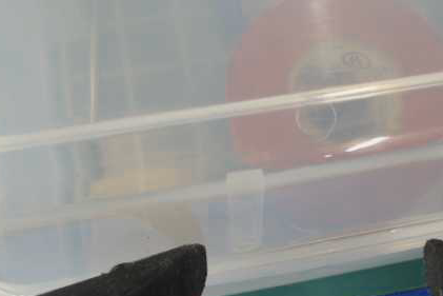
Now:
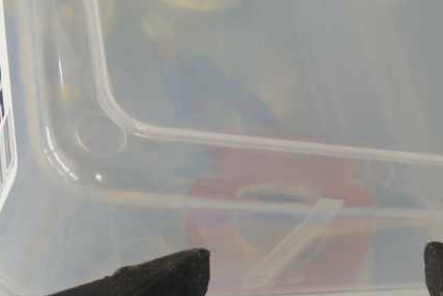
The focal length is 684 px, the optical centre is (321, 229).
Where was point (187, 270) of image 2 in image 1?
on the gripper
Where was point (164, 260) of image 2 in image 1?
on the gripper
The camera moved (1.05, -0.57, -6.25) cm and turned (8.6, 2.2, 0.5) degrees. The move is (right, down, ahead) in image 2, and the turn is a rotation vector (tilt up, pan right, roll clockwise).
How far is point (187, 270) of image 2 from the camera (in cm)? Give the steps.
Same point in image 1: it moves with the camera, so can't triangulate
Estimated depth ≈ 13.8 cm
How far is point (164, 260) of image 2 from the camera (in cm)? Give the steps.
Same point in image 1: it moves with the camera, so can't triangulate
Estimated depth ≈ 13.4 cm
